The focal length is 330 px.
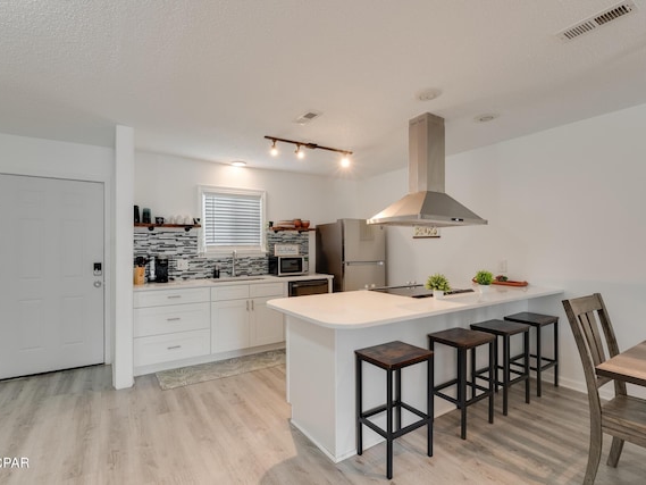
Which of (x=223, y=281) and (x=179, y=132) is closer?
(x=179, y=132)

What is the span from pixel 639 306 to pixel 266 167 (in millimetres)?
4104

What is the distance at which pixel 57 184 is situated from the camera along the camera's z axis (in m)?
3.43

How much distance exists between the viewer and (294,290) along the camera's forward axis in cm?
426

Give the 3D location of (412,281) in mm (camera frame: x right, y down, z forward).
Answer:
(1225, 532, 4652)

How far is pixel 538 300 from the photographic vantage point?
11.1 ft

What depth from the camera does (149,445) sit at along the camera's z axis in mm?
2171

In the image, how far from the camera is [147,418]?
2.52 metres

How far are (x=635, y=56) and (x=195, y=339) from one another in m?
4.20

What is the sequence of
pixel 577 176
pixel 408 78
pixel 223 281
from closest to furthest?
pixel 408 78 < pixel 577 176 < pixel 223 281

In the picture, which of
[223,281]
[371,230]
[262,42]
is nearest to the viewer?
[262,42]

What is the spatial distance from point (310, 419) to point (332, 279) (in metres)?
2.47

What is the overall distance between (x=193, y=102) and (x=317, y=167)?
92.9 inches

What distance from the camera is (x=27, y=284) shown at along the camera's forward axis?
10.8 ft

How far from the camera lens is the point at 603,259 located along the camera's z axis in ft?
9.66

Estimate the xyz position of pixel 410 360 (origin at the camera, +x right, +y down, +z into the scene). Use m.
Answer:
(0.51, 0.69, 1.98)

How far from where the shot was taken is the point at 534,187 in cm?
339

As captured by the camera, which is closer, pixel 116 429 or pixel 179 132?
pixel 116 429

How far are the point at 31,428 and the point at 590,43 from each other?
436cm

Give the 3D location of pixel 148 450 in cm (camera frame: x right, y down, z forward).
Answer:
(-114, 135, 212)

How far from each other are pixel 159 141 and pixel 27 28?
1.83m

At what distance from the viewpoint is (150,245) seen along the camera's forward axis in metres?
3.92
